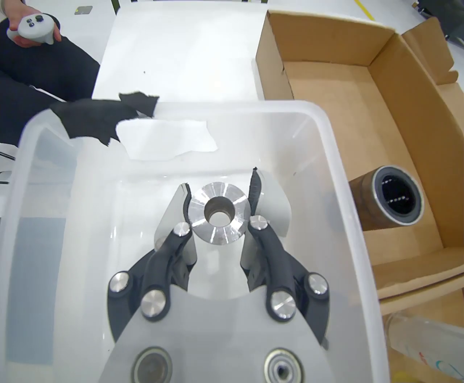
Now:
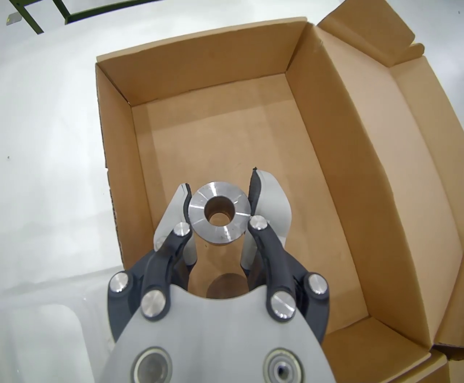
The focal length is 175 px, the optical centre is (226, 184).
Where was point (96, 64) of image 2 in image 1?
[267, 14]
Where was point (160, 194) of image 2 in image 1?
hidden
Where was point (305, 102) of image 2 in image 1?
[387, 85]
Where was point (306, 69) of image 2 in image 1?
[390, 62]
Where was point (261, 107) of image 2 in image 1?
[353, 83]
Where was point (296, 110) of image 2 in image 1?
[377, 91]
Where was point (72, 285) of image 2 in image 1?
[199, 175]
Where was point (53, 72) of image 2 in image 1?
[189, 28]
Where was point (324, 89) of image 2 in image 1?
[407, 73]
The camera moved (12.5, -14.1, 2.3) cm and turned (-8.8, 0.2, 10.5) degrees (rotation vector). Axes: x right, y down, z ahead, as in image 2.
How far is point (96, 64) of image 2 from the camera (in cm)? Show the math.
Same point in image 1: (267, 14)
Lens distortion: too large to triangulate
Depth by eye ≈ 14.8 cm
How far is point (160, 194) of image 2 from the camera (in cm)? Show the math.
Same point in image 1: hidden, so can't triangulate
Depth by eye ≈ 19.2 cm
